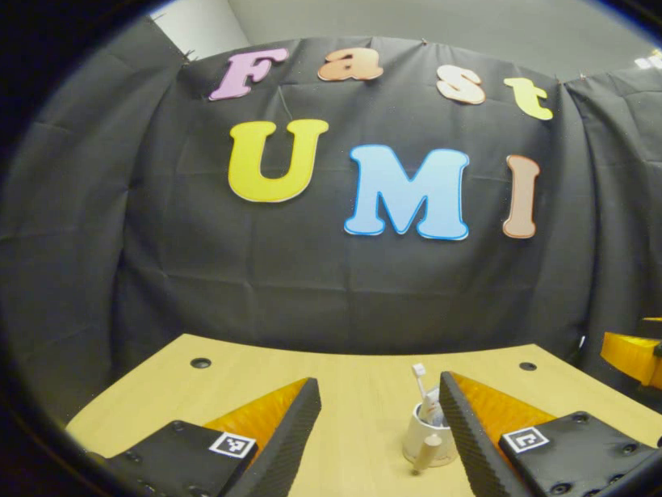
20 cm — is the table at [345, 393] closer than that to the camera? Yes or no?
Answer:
No
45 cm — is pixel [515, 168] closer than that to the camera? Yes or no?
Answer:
No
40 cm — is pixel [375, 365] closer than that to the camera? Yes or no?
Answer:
No
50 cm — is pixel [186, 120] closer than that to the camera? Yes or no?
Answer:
No
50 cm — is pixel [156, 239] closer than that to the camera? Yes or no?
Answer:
No
